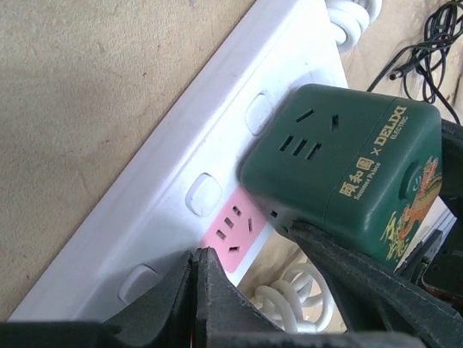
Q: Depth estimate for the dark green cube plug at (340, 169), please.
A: 12.6 cm
